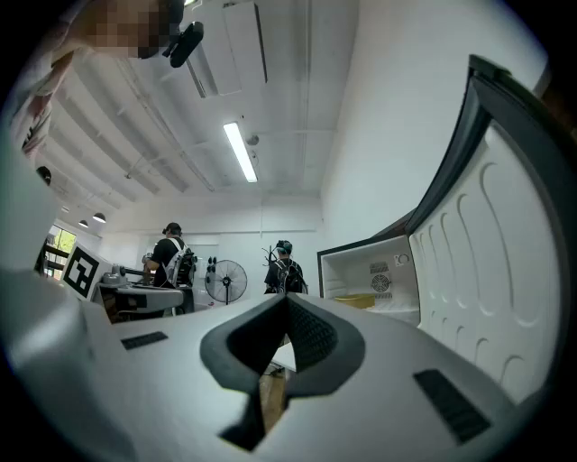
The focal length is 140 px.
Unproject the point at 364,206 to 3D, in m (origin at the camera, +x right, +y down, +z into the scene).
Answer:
(0.737, -0.209, 1.221)

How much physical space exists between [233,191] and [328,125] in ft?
9.134

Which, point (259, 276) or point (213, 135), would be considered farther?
point (259, 276)

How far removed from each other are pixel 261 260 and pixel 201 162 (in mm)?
2474

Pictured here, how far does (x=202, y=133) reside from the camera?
175.8 centimetres

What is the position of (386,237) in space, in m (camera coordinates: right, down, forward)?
(0.321, 0.034, 0.393)

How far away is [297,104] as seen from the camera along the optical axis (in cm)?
140.8

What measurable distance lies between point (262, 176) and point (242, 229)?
51.56 inches

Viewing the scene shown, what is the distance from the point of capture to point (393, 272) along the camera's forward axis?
0.499 metres

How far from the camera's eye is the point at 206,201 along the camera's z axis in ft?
11.143

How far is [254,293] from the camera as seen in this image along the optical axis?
2600mm

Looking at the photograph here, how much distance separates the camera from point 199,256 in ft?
10.056

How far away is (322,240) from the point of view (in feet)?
9.569

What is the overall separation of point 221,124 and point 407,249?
255.8cm

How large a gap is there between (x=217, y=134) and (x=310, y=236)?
8.675 ft

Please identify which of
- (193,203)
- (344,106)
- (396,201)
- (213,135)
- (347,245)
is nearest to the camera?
(347,245)

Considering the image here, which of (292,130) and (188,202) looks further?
(188,202)

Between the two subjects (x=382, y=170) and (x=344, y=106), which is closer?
(x=382, y=170)

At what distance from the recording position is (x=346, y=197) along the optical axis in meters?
1.647

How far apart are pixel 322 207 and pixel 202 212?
10.273 ft

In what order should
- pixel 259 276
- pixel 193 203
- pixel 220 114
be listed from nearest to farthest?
pixel 220 114 < pixel 259 276 < pixel 193 203

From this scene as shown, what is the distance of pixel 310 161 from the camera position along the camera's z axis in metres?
2.368

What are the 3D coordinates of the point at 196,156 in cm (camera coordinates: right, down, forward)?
(-186.0, -143.4, 224.8)
